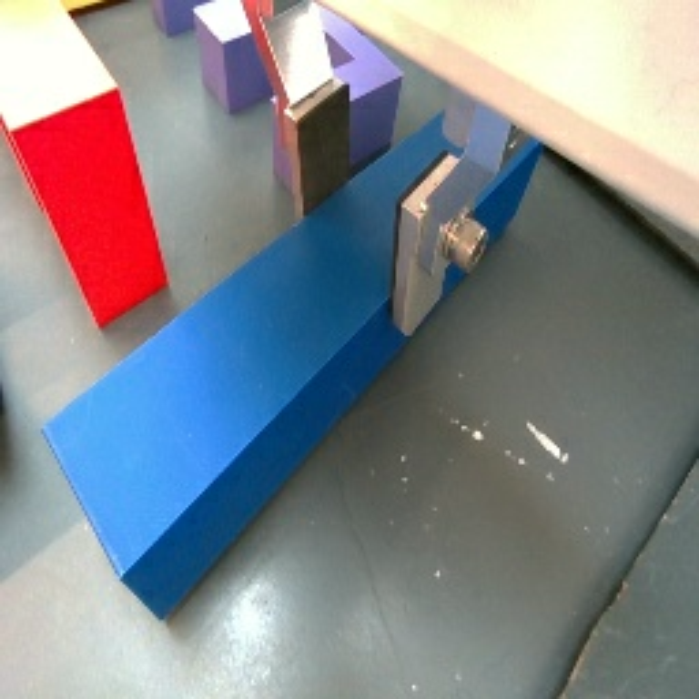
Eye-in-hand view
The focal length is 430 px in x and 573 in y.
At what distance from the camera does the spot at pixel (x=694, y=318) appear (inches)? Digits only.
7.9

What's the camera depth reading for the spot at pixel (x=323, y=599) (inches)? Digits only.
5.2

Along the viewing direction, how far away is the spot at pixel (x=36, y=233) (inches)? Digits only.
7.3

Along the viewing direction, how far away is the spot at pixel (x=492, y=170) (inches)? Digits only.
4.0

